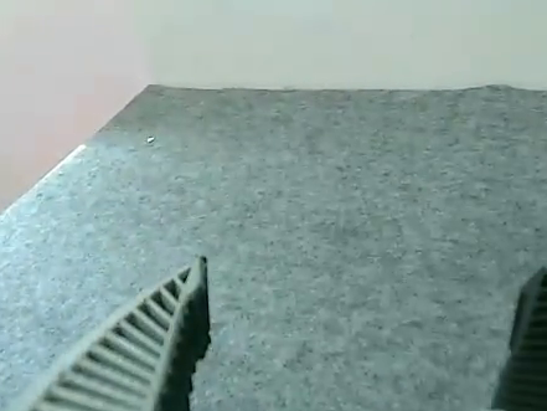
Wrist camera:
Operator: In this picture, how far from the camera is the spot at [164, 245]? A rough figure will do.
Robot: The estimated depth of the spot at [164, 245] from the camera is 40 centimeters.
Operator: Camera-to-spot at [336, 283] range? A rough figure will do.
Robot: The distance between the lens and the spot at [336, 283] is 34 centimeters.
Operator: Depth to the spot at [142, 210], please. A rough figure will do.
Robot: Along the camera's viewing axis, the spot at [142, 210] is 44 centimeters out.
Operator: Distance of the spot at [390, 145] from the lens? A rough figure will do.
Robot: The spot at [390, 145] sits 43 centimeters from the camera.
Operator: The spot at [76, 263] or the spot at [30, 193]: which one is nearer the camera?
Robot: Looking at the spot at [76, 263] and the spot at [30, 193], the camera sits closer to the spot at [76, 263].
Operator: Report the depth value at the spot at [531, 265]. A rough figure will do.
Robot: In this image, the depth of the spot at [531, 265] is roughly 31 centimeters.
Operator: how far away is the spot at [531, 265] from the spot at [164, 245]
A rough figure will do.
Robot: The 3D distance between the spot at [164, 245] and the spot at [531, 265] comes to 24 centimeters.
